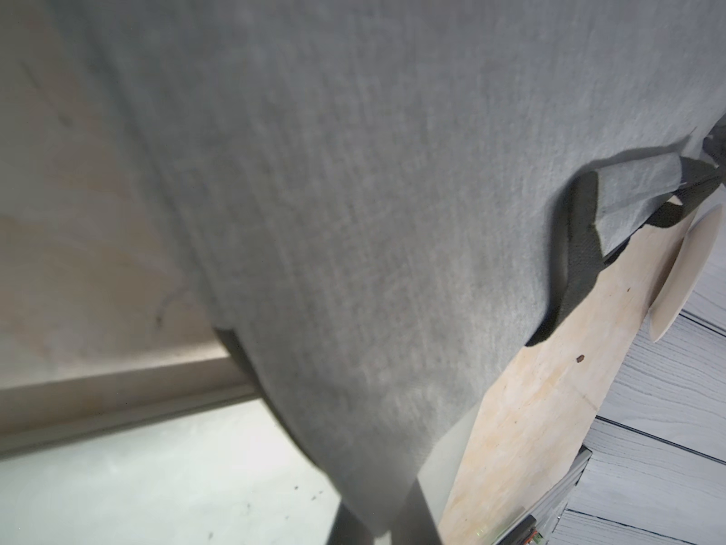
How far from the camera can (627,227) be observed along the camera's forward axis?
15.0 cm

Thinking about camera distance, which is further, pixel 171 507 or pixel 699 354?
pixel 699 354

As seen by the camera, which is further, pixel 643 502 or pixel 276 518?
pixel 643 502

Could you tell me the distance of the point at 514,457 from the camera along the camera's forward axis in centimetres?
31.0

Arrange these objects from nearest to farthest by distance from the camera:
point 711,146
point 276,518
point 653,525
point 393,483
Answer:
point 393,483
point 276,518
point 711,146
point 653,525

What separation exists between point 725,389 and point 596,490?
27.4 centimetres

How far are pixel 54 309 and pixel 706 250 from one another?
56.0cm

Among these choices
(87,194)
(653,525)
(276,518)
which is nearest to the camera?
(87,194)

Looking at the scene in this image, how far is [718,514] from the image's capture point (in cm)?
42.8

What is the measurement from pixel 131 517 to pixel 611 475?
731mm

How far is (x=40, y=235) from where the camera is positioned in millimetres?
62

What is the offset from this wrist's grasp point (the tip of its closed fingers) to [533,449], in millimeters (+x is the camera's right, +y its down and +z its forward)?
(194, 137, 246)

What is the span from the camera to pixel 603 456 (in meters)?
0.533

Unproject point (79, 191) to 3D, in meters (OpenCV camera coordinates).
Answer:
(-0.058, -0.015, 0.064)

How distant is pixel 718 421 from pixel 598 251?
547 millimetres

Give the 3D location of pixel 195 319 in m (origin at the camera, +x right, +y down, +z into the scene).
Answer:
(-0.047, 0.013, 0.087)

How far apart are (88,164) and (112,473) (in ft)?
0.243

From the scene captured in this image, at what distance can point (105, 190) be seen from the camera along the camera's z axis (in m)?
0.066

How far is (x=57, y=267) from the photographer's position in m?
0.065

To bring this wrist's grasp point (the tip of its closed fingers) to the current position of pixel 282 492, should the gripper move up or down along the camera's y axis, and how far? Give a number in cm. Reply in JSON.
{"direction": "down", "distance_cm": 2.9}

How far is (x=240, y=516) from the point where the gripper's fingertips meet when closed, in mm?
60

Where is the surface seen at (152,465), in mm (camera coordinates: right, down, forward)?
(-60, 52, 87)

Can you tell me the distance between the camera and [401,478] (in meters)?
0.076

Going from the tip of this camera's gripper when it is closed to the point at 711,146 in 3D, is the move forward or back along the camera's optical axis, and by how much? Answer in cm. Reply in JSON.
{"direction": "forward", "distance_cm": 12.8}

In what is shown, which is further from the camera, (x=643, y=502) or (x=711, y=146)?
(x=643, y=502)

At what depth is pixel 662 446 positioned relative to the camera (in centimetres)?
47.0

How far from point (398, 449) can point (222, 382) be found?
61mm
